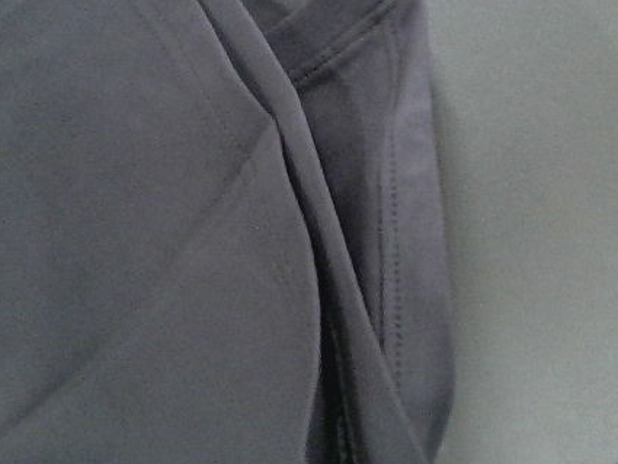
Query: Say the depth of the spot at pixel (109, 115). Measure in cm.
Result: 24.6 cm
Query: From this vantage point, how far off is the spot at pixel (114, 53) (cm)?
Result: 24.6 cm
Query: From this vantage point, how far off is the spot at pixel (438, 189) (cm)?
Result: 22.4 cm
